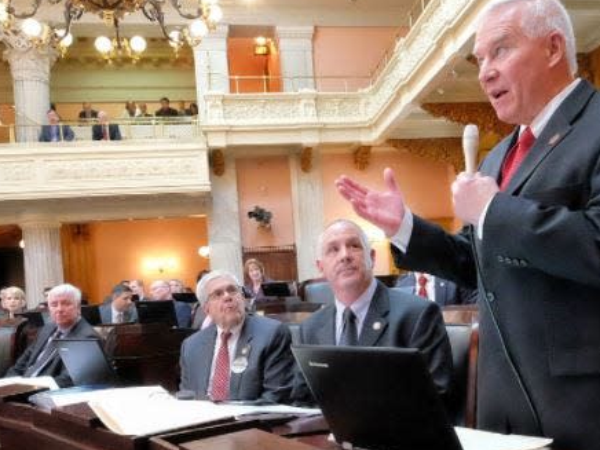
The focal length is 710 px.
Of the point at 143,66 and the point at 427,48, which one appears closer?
the point at 427,48

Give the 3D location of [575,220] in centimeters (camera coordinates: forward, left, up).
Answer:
(106, -42, 1)

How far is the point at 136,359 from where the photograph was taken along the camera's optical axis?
16.8ft

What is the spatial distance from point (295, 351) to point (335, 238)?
47.9 inches

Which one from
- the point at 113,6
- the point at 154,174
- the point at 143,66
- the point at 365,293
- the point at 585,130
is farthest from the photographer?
the point at 143,66

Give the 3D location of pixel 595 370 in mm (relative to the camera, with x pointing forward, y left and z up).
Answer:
(1159, -498, -246)

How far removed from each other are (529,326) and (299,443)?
489 mm

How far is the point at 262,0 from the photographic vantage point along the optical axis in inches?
559

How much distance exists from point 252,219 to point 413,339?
477 inches

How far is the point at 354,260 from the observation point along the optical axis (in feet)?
7.66

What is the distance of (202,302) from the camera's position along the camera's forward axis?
10.3 ft

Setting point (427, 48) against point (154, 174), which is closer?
point (427, 48)

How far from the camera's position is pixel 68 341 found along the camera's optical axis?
280cm

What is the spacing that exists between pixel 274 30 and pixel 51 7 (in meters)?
4.16

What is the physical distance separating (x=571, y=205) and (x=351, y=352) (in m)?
0.48

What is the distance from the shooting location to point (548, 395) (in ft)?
3.97

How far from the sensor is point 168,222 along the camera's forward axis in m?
17.4

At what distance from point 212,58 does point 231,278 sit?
37.2 ft

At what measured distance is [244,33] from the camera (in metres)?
14.7

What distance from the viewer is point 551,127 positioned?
50.2 inches

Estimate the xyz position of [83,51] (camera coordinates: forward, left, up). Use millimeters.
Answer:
(16458, 4871, 3911)

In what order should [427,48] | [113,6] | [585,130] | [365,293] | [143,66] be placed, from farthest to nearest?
[143,66] > [427,48] > [113,6] > [365,293] > [585,130]

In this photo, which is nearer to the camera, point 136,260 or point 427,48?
point 427,48
